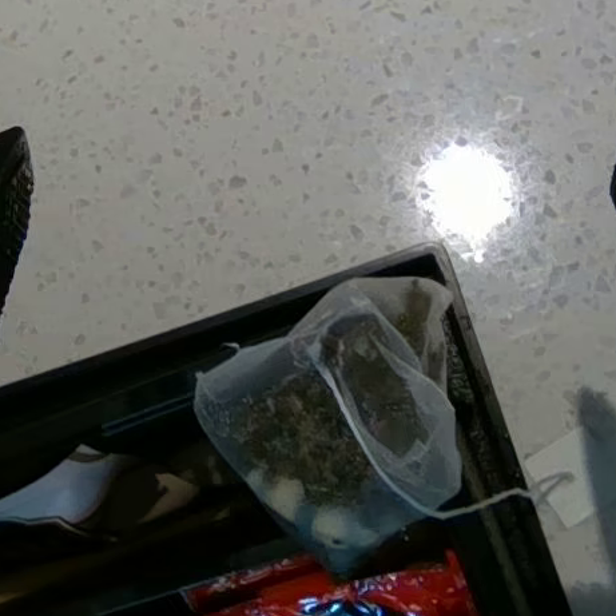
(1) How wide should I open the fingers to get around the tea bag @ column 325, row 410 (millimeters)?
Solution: 41 mm
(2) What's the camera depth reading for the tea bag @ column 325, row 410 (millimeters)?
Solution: 149 mm
